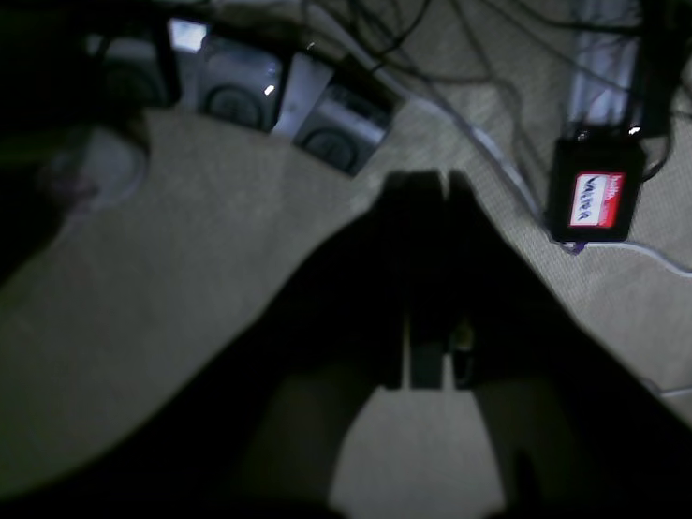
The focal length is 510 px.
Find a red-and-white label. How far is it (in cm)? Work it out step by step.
Pixel: (595, 190)
Edges: (572, 197), (619, 202)
Span in pixels = √((619 − 572)² + (202 − 197)²) = 47 px
Real span ≈ 5.9 cm
Distance from the camera = focal length × real span ÷ span in pixels = 510 × 5.9 ÷ 47 = 64.0 cm
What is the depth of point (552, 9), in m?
0.583
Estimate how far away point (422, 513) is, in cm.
123.0
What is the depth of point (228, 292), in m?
0.846
